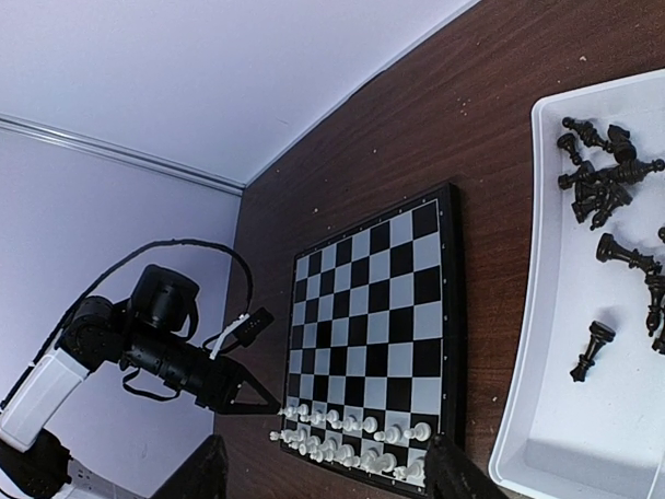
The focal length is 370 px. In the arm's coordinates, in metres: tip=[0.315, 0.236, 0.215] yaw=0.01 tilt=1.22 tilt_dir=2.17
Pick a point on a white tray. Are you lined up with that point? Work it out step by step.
White tray: pixel (581, 445)
Spot straight below the gripper: (579, 414)
Error right in the picture ≈ -0.001 m
Error up in the picture ≈ -0.021 m
Picture right, in the arm's axes = (cos(yaw), sin(yaw)) = (cos(0.01), sin(0.01)) = (1.000, 0.010)
Picture up, in the arm's axes = (-sin(yaw), cos(yaw)) = (-0.010, 1.000)
Move = error right × picture right + error up × picture up = -0.001 × (1.000, 0.010) + (-0.021) × (-0.010, 1.000) = (-0.001, -0.021) m
Goal = tip + move = (0.315, 0.236) + (-0.001, -0.021) = (0.314, 0.215) m
Distance to move = √((-0.001)² + (-0.021)²) = 0.021 m
Lined up (within 0.02 m)? 0.021 ≥ 0.02, so no
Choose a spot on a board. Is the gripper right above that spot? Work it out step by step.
Board: pixel (376, 345)
Spot straight below the gripper: (579, 414)
Error right in the picture ≈ -0.179 m
Error up in the picture ≈ 0.095 m
Picture right, in the arm's axes = (cos(yaw), sin(yaw)) = (cos(0.01), sin(0.01)) = (1.000, 0.010)
Picture up, in the arm's axes = (-sin(yaw), cos(yaw)) = (-0.010, 1.000)
Move = error right × picture right + error up × picture up = -0.179 × (1.000, 0.010) + 0.095 × (-0.010, 1.000) = (-0.180, 0.093) m
Goal = tip + move = (0.315, 0.236) + (-0.180, 0.093) = (0.135, 0.329) m
Distance to move = √((-0.180)² + 0.093²) = 0.203 m
Lined up (within 0.02 m)? 0.203 ≥ 0.02, so no
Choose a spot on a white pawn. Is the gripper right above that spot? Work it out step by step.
White pawn: pixel (420, 432)
Spot straight below the gripper: (579, 414)
Error right in the picture ≈ -0.130 m
Error up in the picture ≈ 0.006 m (measured in the arm's xy plane; from this camera angle, the point appears below the landing spot)
Picture right, in the arm's axes = (cos(yaw), sin(yaw)) = (cos(0.01), sin(0.01)) = (1.000, 0.010)
Picture up, in the arm's axes = (-sin(yaw), cos(yaw)) = (-0.010, 1.000)
Move = error right × picture right + error up × picture up = -0.130 × (1.000, 0.010) + 0.006 × (-0.010, 1.000) = (-0.130, 0.005) m
Goal = tip + move = (0.315, 0.236) + (-0.130, 0.005) = (0.185, 0.241) m
Distance to move = √((-0.130)² + 0.005²) = 0.130 m
Lined up (within 0.02 m)? 0.130 ≥ 0.02, so no
